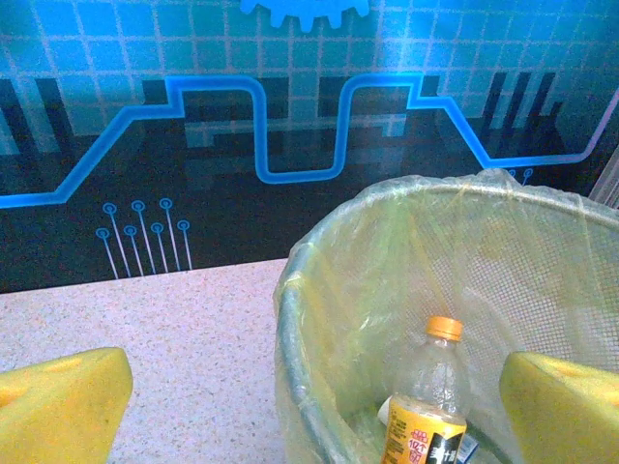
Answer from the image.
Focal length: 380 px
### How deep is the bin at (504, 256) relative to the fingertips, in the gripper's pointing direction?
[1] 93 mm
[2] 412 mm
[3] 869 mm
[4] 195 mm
[4] 195 mm

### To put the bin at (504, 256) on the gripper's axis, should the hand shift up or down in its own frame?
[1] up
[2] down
[2] down

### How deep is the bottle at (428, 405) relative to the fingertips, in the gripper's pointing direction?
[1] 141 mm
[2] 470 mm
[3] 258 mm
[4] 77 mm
[1] 141 mm

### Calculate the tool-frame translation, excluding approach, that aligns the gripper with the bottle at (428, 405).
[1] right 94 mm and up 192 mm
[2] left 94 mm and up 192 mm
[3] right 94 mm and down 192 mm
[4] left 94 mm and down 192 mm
[3] right 94 mm and down 192 mm

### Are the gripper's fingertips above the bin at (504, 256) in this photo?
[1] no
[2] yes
[1] no

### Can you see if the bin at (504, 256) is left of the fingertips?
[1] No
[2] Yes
[1] No

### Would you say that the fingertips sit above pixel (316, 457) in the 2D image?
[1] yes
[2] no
[1] yes

